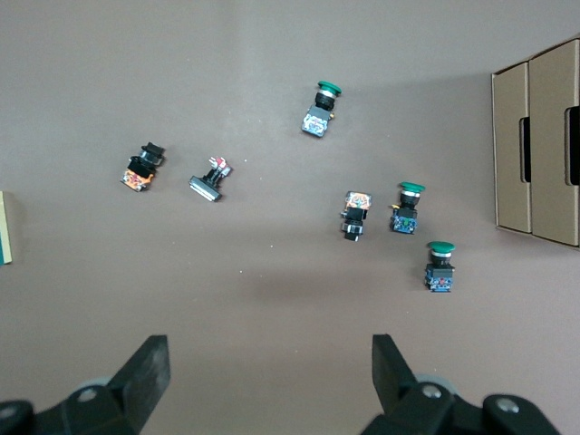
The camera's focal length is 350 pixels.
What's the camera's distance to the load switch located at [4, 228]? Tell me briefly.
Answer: Looks like 570 mm.
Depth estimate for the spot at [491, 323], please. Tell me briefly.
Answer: The spot at [491, 323] sits about 592 mm away.
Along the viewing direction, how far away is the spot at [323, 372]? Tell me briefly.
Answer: Close to 608 mm.
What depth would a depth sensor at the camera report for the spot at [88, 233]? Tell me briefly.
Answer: Close to 579 mm.
